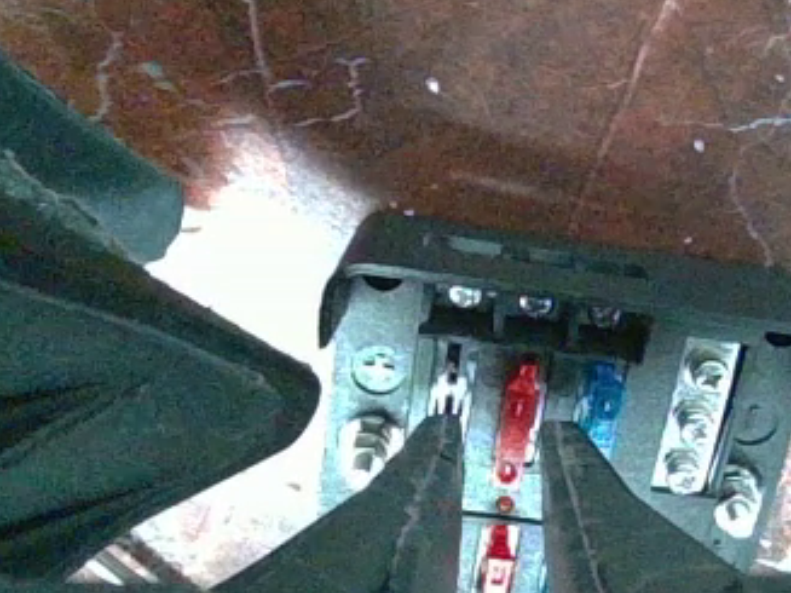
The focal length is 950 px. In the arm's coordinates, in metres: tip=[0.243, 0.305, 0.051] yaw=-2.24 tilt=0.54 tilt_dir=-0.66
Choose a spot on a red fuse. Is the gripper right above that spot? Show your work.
Red fuse: pixel (526, 390)
Where the gripper would land: (474, 395)
Error right in the image ≈ 0.009 m
Error up in the image ≈ 0.002 m
Image right, in the arm's axes = (cos(yaw), sin(yaw)) = (cos(-2.24), sin(-2.24)) = (-0.620, -0.784)
Image up, in the arm's axes = (-sin(yaw), cos(yaw)) = (0.784, -0.620)
Move = error right * image right + error up * image up = 0.009 * (-0.620, -0.784) + 0.002 * (0.784, -0.620) = (-0.004, -0.008) m
Target = tip + move = (0.243, 0.305) + (-0.004, -0.008) = (0.239, 0.297) m
Distance to move = sqrt((-0.004)^2 + (-0.008)^2) = 0.009 m
Lined up (within 0.02 m)? 0.009 < 0.02, so yes
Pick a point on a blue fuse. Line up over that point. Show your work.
Blue fuse: pixel (601, 407)
Where the gripper would land: (474, 395)
Error right in the image ≈ 0.021 m
Error up in the image ≈ -0.001 m
Image right, in the arm's axes = (cos(yaw), sin(yaw)) = (cos(-2.24), sin(-2.24)) = (-0.620, -0.784)
Image up, in the arm's axes = (-sin(yaw), cos(yaw)) = (0.784, -0.620)
Move = error right * image right + error up * image up = 0.021 * (-0.620, -0.784) + (-0.001) * (0.784, -0.620) = (-0.014, -0.016) m
Target = tip + move = (0.243, 0.305) + (-0.014, -0.016) = (0.229, 0.289) m
Distance to move = sqrt((-0.014)^2 + (-0.016)^2) = 0.021 m
Lined up to begin with (within 0.02 m)? 0.021 >= 0.02, so no
